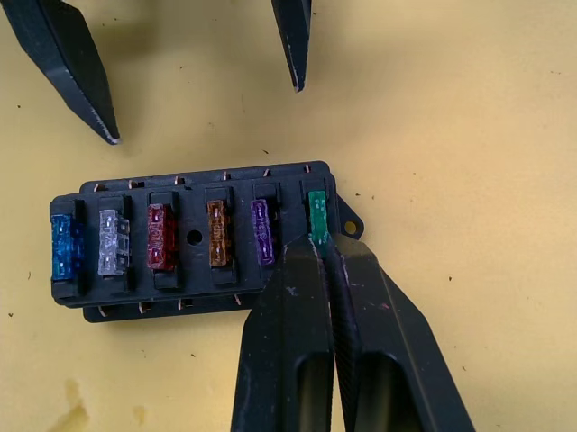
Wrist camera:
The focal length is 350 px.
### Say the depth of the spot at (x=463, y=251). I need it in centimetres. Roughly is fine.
13 cm.

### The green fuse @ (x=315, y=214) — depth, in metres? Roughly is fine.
0.10 m.

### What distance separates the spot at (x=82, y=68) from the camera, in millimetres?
121 mm.

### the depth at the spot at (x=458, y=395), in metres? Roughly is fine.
0.06 m.

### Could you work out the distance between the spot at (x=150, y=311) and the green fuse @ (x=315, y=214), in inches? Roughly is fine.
3 in.

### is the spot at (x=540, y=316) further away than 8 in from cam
No.

